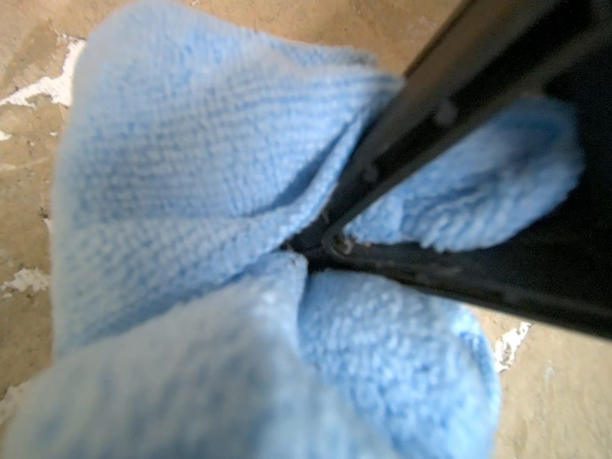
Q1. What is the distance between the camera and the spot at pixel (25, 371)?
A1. Approximately 8.1 centimetres.

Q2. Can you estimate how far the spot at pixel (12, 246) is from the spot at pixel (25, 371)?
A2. Around 4.3 centimetres.

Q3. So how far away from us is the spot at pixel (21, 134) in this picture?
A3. The spot at pixel (21, 134) sits about 9.4 centimetres away.

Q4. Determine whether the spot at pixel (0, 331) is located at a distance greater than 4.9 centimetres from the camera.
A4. yes

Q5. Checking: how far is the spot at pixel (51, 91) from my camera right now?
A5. 10.1 centimetres.

